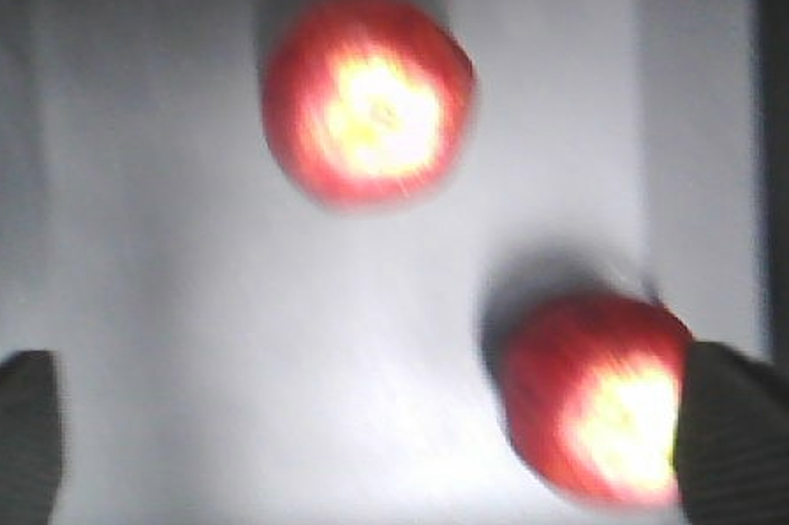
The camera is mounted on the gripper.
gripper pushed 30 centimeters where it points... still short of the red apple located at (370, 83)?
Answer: No.
